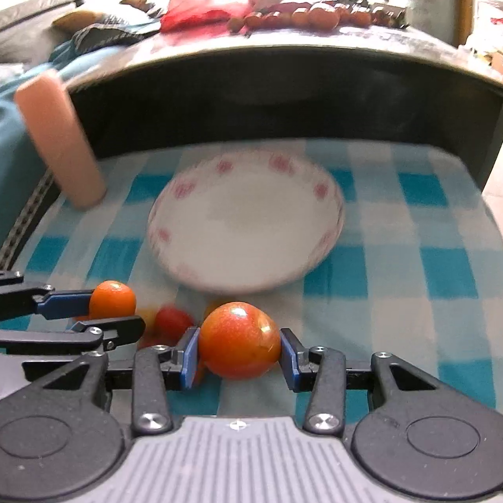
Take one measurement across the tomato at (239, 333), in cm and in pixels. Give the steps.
True span ≈ 3.5 cm
Edge pixels: (239, 301), (239, 379)
Span in pixels = 379 − 301 = 78 px
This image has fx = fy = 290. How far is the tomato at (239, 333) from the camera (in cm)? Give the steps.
Depth = focal length × true span ÷ span in pixels = 290 × 3.5 ÷ 78 = 13.0 cm
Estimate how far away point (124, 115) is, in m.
0.35
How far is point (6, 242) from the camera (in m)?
0.29
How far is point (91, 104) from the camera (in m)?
0.33
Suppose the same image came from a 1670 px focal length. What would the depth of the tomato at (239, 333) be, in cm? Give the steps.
Depth = focal length × true span ÷ span in pixels = 1670 × 3.5 ÷ 78 = 74.9 cm
